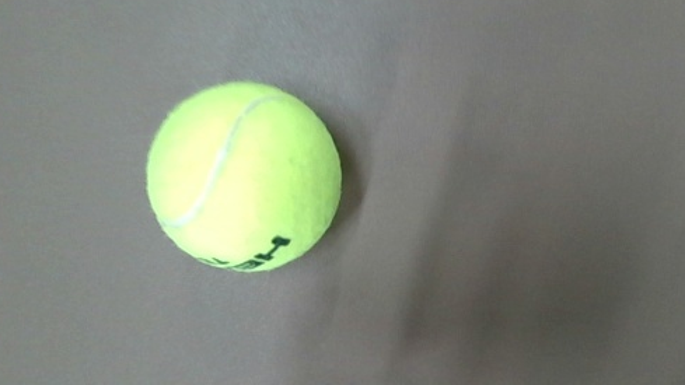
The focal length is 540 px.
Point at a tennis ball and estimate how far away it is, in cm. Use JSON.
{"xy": [241, 158], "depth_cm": 16.3}
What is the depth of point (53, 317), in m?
0.224
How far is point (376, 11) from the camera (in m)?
0.210
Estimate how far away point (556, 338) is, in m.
0.228
